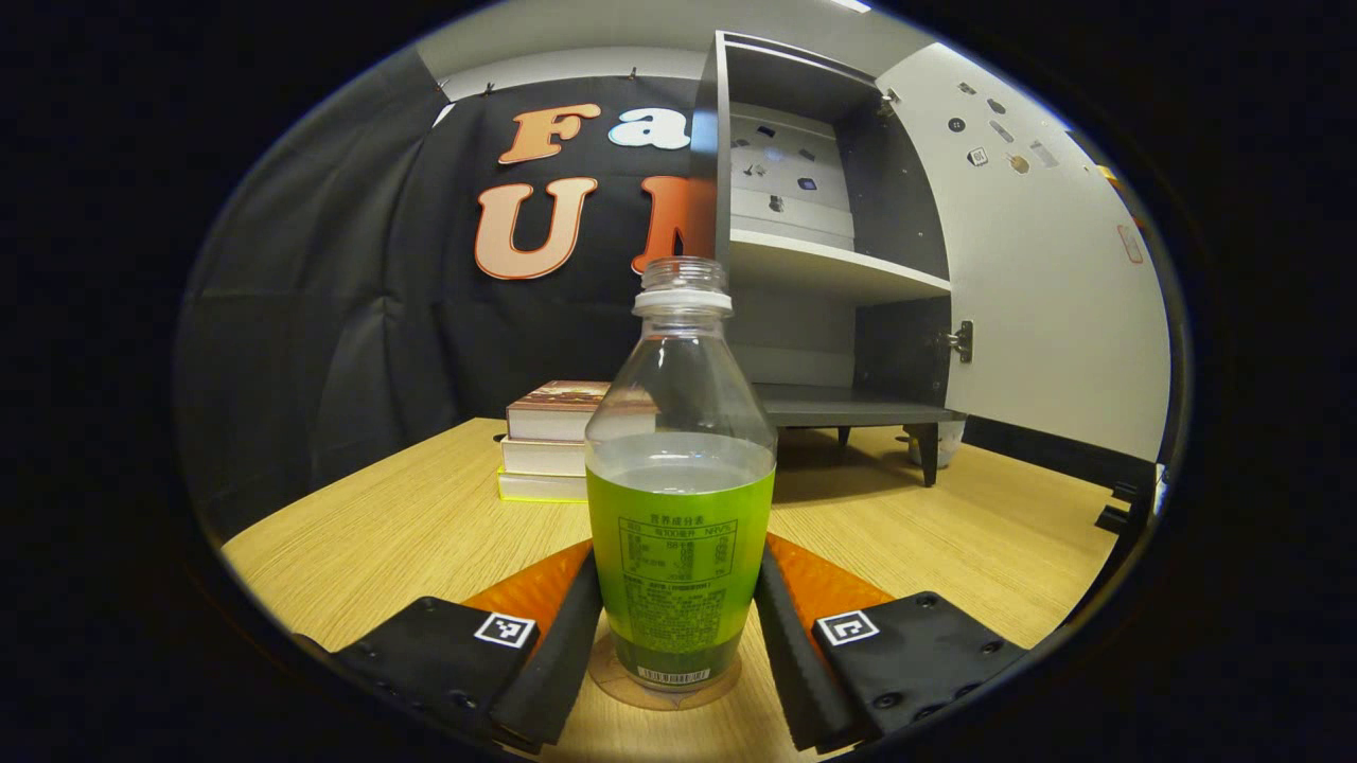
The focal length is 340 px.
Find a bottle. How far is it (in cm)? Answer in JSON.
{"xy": [680, 477], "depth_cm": 8.7}
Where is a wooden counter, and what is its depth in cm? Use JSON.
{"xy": [403, 519], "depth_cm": 24.8}
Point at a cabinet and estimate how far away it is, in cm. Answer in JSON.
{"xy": [816, 276], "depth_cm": 42.7}
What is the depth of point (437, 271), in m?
0.70
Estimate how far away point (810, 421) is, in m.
0.34
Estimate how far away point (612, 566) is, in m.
0.10
